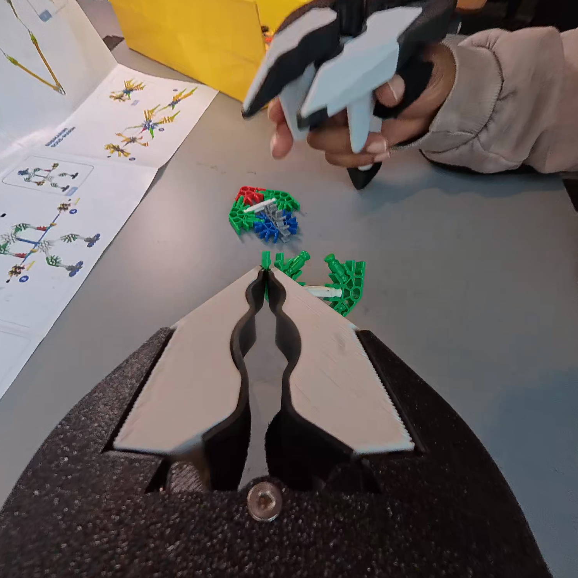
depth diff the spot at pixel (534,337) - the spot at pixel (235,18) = -8.8 cm
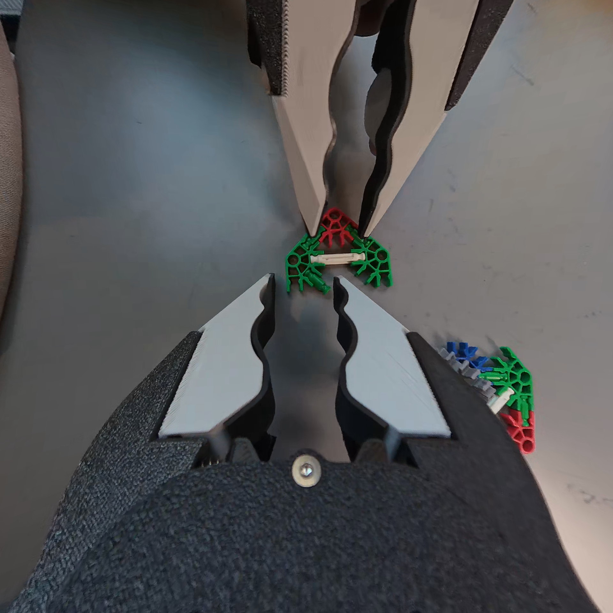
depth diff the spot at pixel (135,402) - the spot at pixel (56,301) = -7.7 cm
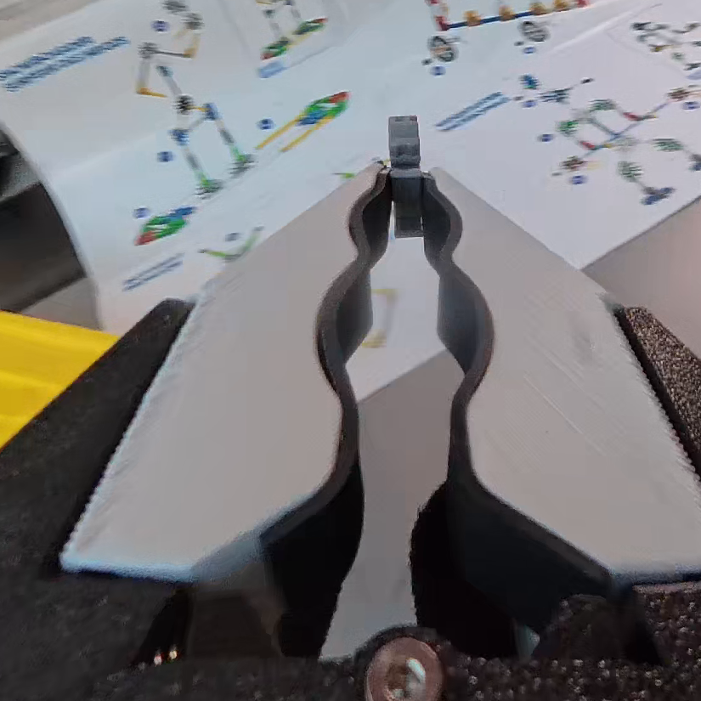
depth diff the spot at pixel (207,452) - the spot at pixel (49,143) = -29.1 cm
